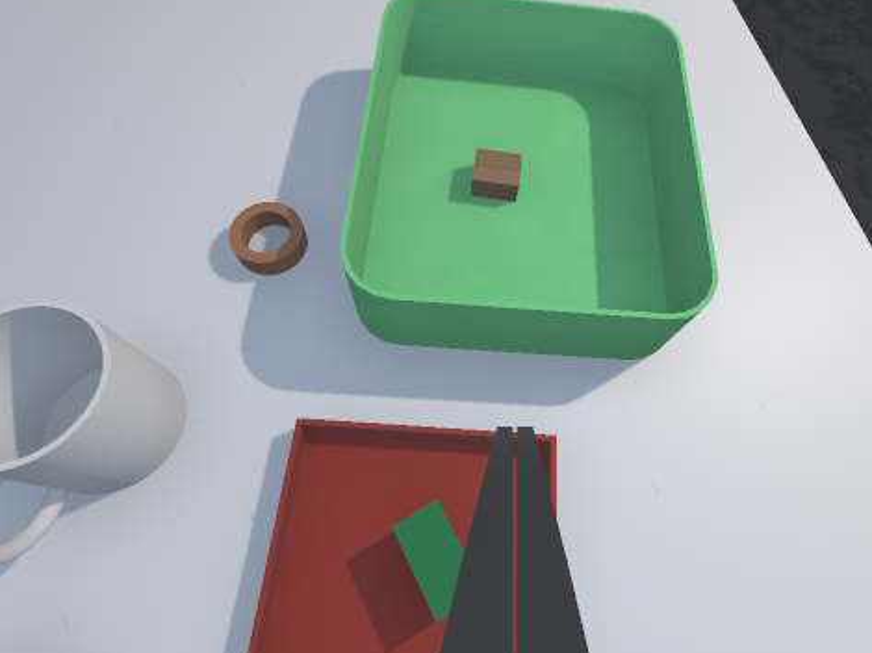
Q1. In the wrist view, how should the gripper be shifted to sit in line with the block located at 431,555?
A1. You'd go 0.043 m to the left and 0.128 m down.

Q2. Which way and how far, on each of its three axes, should the hand travel to reach the tray located at 353,561?
A2. Go 0.090 m to the left, 0.148 m down and 0.123 m forward.

Q3. Is the mug located at 30,403 less than 0.49 m from where the fingers end?
A3. Yep.

Q4. How much lateral travel brings the tool tip in line with the roll of tape located at 260,221?
A4. Best guess: 0.180 m to the left.

Q5. Along the approach axis only, how far from the fingertips to the block located at 431,555?
A5. Estimated 0.105 m.

